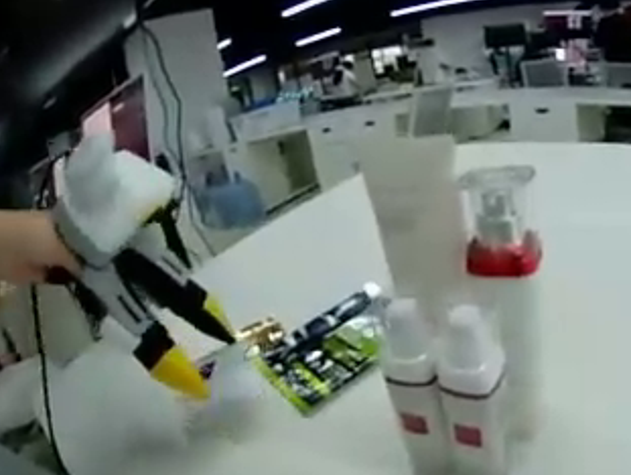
Tell me the distance from the camera to the spot at (x=262, y=80). I need it in mm. Answer: ~5416 mm
Tell me the distance from the camera to the spot at (x=406, y=266). I need it in mm. Answer: ~242 mm
Tell me the distance from the camera to the spot at (x=524, y=376). I need it in mm. Answer: ~207 mm
Tell me the distance from the camera to the spot at (x=303, y=376). I need it in mm. Answer: ~359 mm
